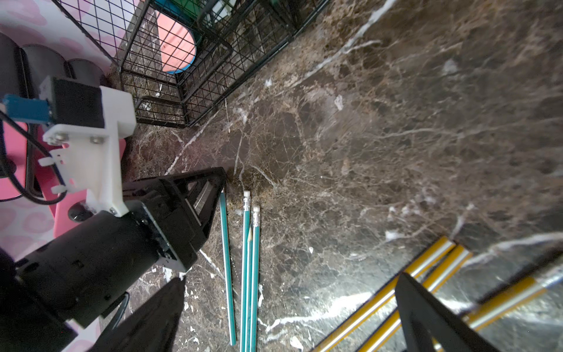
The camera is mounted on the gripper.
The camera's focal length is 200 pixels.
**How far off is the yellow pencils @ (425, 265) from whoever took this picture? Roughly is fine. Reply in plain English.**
The depth is 13 cm.

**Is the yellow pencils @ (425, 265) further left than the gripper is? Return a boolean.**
false

